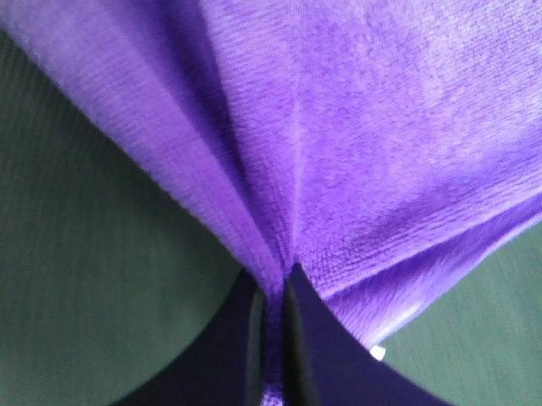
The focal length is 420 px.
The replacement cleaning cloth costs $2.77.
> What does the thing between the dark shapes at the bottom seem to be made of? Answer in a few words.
Soft, fuzzy fabric
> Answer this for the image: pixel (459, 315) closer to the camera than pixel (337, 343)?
no
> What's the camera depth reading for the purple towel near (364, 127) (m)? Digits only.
0.143
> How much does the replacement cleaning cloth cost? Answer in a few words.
$2.77
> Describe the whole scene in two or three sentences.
A bright purple cloth, folded and bunched up, runs from the top of the view down to the bottom, where it narrows between dark, blurry shapes that look like gripper fingers. Behind it is a plain, dark greenish surface.
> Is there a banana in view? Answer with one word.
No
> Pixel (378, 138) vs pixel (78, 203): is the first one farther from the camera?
yes
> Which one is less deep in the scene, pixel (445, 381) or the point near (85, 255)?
point near (85, 255)
